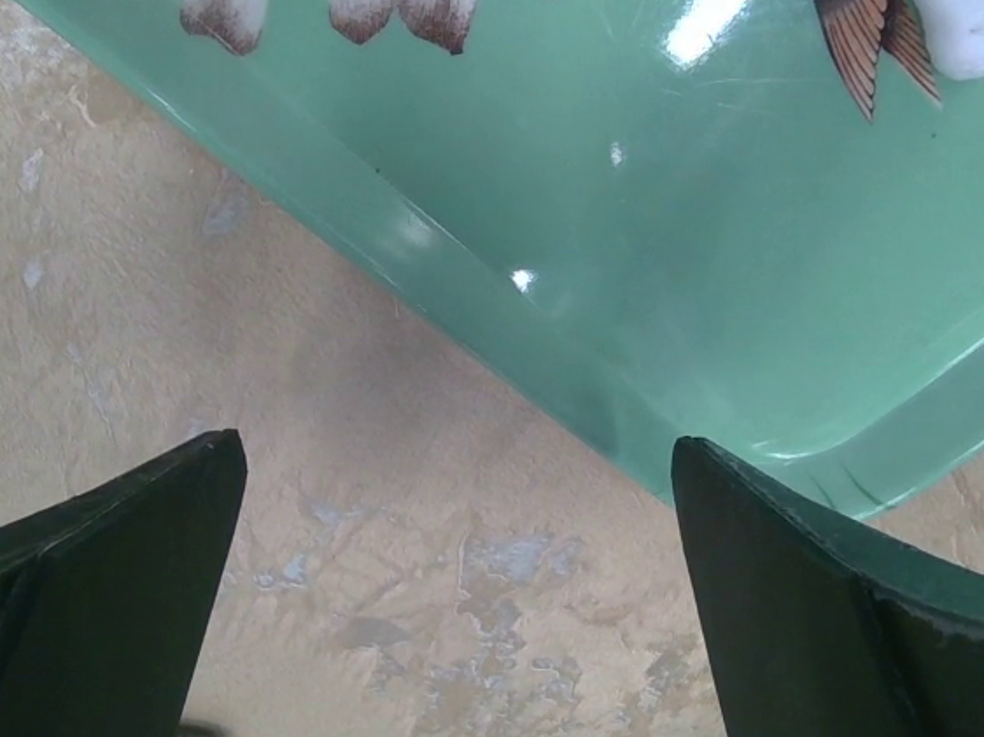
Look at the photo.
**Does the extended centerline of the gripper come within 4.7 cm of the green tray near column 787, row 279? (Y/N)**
N

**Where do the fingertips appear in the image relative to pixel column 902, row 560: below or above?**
above

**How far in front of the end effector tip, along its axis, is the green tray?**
~4.0 cm

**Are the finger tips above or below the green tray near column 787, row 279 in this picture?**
below

